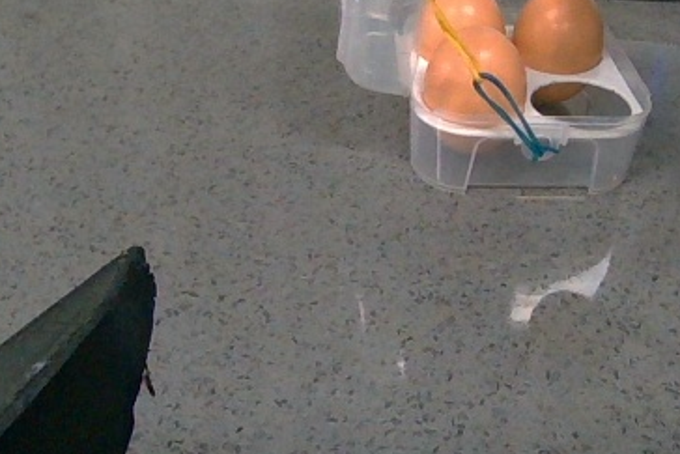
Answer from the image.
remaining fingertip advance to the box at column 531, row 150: 6.8 in
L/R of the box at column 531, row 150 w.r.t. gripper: right
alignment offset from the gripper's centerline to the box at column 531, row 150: 1.9 in to the right; 3.5 in down
